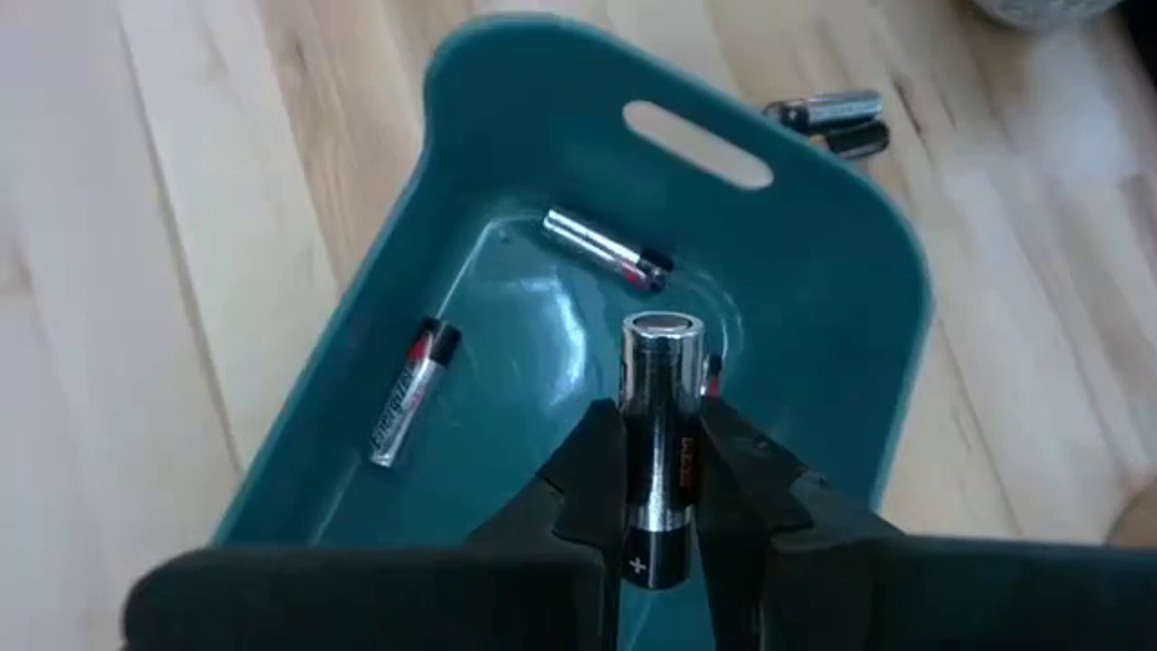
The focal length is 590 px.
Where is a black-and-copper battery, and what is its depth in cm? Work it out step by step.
Pixel: (436, 342)
Edge pixels: (379, 463), (445, 322)
Size in the image = sqrt((445 - 379)**2 + (463 - 322)**2) = 156 px
Real size ~ 4.9 cm
Distance = focal length * real size / size in the image = 590 * 4.9 / 156 = 18.5 cm
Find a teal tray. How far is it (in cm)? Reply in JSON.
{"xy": [801, 281], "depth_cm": 19.2}
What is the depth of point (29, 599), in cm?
17.2
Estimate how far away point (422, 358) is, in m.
0.19
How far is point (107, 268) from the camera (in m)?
0.19
